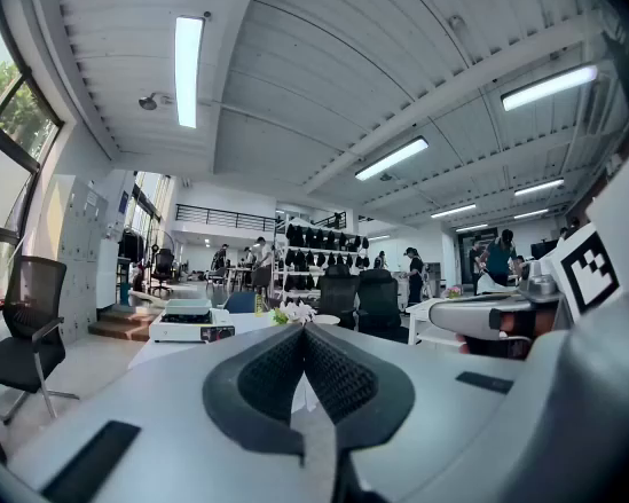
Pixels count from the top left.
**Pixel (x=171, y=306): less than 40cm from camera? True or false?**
False.

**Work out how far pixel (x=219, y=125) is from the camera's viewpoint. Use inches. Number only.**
69.0

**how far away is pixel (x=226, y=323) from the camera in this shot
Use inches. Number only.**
25.3

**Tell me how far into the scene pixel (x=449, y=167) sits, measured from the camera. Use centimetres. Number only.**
257.1

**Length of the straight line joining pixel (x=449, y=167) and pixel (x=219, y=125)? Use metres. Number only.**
3.871

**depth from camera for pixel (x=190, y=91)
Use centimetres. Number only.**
92.2

